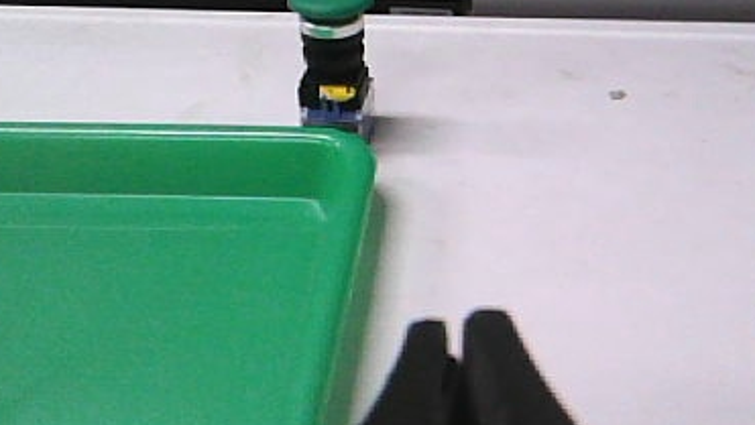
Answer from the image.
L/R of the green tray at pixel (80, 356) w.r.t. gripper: Left.
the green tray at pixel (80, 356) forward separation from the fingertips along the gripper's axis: 20.7 centimeters.
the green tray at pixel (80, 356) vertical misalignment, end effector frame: Down 13.3 centimeters.
